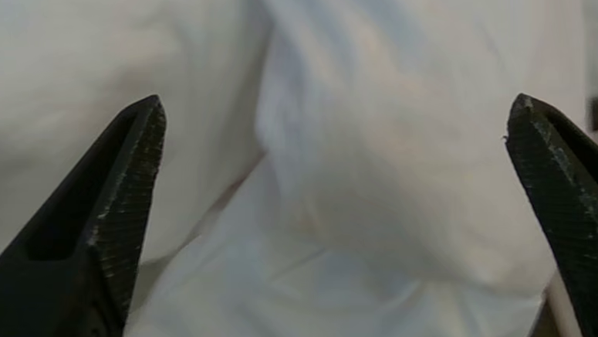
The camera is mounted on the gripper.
### Along the viewing direction, how far away is pixel [201, 221], in cm? Use a full sentence.
From the viewpoint of this photo, pixel [201, 221] is 26.1cm away.

### Is it the case that pixel [562, 15] is closer to the camera than pixel [417, 268]?
No.

### How far off is pixel [271, 253] from whoever took this picture, in cm? Use a full sentence.
The range from the camera to pixel [271, 253] is 24.5cm.

### What's the spatial distance between pixel [305, 2] and pixel [201, 221], in cm? Use a full sentence.
The straight-line distance between pixel [305, 2] and pixel [201, 221] is 12.7cm.

### Determine whether pixel [305, 2] is located at a distance greater than 9.4cm from the camera.
Yes.

### I'd like the distance from the camera to pixel [473, 29]. I need it in cm. Use a full sentence.
The scene depth at pixel [473, 29] is 19.5cm.

### Where along the depth axis is pixel [394, 168], counting from the camera, in cm? Use a full sentence.
From the lens, pixel [394, 168] is about 17.4cm away.

